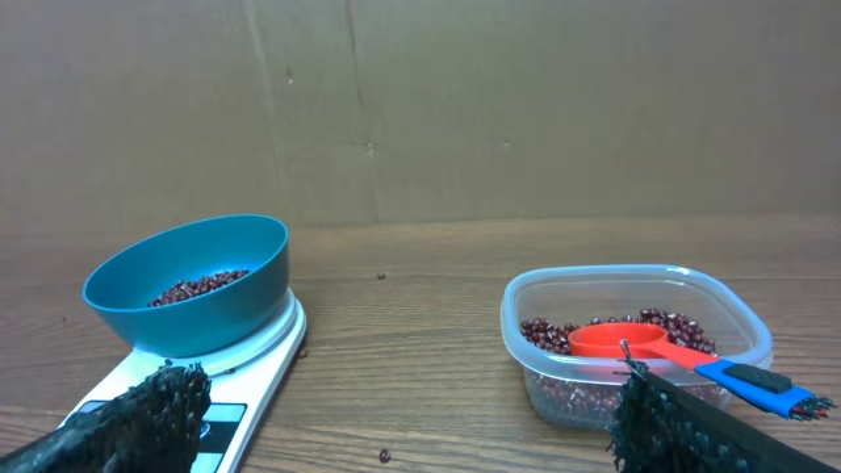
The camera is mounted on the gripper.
Question: Along the direction of approach, how far does the scale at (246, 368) lie ahead of the tips? Give it in centimeters. Reply in plain English.
Answer: The axial distance from the jaws to the scale is 20 cm.

Question: Which way should the end effector shift to line up with the scale, left or right? Reply in plain English.
Answer: Aligning the TCP with the scale requires a shift to the left.

Question: Quick one: fingertip distance to the red scoop at (594, 340)? Give it in centimeters. Reply in plain English.
Answer: The red scoop at (594, 340) is located 23 cm from the end effector's fingertips.

Question: how far do the fingers have to go forward to get to the blue bowl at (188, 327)
Give it in centimeters. Reply in plain English.
Answer: Along the tool axis, the blue bowl sits beyond the tool tip by 19 cm.

Question: Determine the left-right offset of the blue bowl from the fingertips. Give it in centimeters. Reply in plain English.
Answer: The TCP must translate sideways to align with the blue bowl, by 17 cm to the left.

